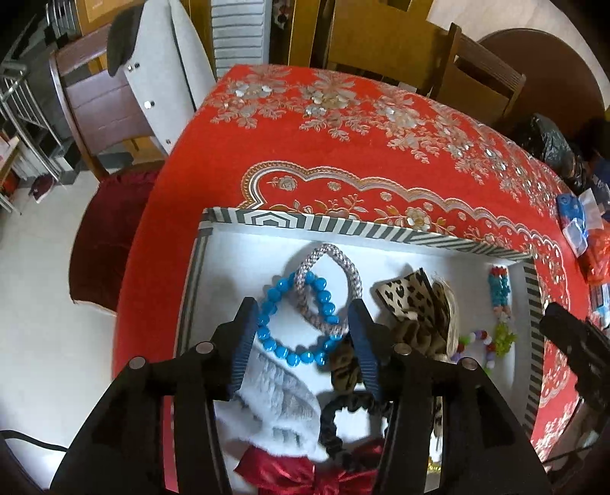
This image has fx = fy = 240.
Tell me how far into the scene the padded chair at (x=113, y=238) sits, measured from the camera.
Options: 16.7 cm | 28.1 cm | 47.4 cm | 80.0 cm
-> 47.4 cm
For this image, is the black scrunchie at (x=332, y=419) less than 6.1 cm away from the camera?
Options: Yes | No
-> No
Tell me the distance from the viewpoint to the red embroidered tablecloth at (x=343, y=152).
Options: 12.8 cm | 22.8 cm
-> 22.8 cm
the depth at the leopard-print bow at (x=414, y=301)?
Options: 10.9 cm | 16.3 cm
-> 16.3 cm
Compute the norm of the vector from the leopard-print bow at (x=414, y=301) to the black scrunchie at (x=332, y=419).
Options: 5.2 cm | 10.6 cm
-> 10.6 cm
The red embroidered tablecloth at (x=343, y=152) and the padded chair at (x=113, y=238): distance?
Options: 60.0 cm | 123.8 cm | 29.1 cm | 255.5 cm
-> 60.0 cm
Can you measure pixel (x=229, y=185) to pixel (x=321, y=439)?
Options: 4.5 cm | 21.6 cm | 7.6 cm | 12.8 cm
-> 21.6 cm
